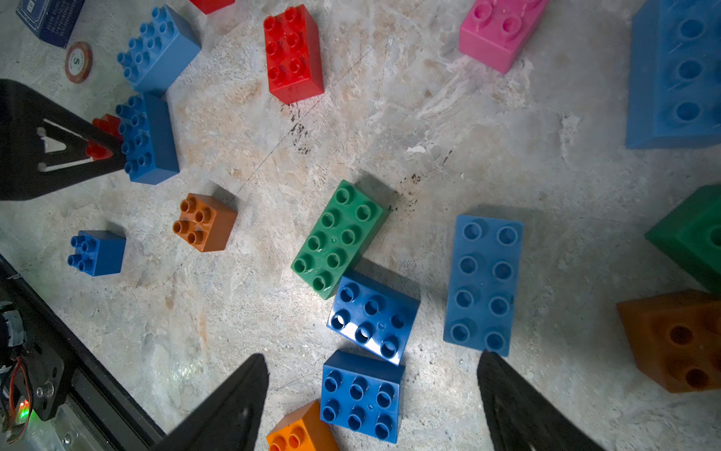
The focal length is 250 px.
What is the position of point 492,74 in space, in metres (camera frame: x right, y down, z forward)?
(0.075, -0.082, 0.150)

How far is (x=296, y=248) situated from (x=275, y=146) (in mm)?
73

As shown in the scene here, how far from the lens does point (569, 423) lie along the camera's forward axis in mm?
64

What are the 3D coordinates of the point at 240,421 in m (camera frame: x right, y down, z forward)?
(-0.039, 0.058, 0.079)

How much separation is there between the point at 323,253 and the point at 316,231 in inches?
0.53

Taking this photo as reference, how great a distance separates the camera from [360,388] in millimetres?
145

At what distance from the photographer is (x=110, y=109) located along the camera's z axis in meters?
0.245

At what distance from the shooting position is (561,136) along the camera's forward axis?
0.139m

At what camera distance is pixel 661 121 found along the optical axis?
4.41 inches

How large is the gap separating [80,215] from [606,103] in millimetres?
433

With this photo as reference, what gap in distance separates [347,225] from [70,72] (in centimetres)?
34.9

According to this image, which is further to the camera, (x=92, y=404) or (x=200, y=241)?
(x=92, y=404)

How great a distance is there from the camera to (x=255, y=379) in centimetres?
9.0

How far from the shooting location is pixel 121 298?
0.234 m

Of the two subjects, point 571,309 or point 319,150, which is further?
point 319,150

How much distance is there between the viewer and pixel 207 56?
0.211 m

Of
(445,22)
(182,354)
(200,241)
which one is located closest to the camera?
(445,22)

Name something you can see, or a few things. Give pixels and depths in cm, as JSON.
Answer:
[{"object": "orange brick", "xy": [300, 429], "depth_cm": 15.8}, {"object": "light blue eight-stud brick", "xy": [483, 281], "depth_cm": 13.0}, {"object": "green oblong brick", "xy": [339, 237], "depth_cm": 15.4}]
